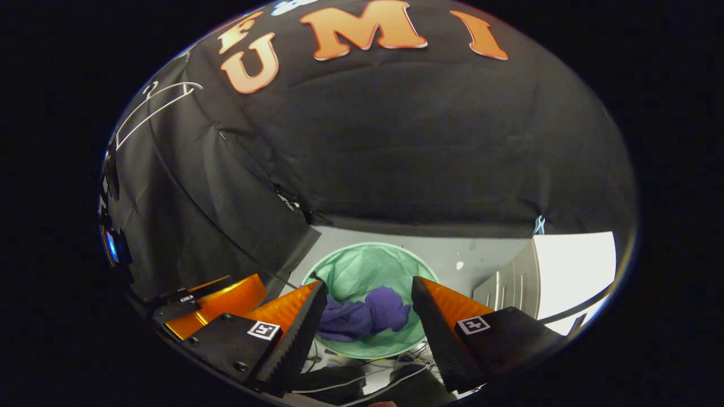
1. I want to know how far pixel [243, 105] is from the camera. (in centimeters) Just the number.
60.0
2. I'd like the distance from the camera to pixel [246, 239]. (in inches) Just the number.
30.7
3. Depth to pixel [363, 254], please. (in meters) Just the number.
0.506
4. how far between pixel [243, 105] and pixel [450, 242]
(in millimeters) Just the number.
1322
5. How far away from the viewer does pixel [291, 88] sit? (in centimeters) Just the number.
52.5
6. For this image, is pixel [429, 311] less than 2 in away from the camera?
nope
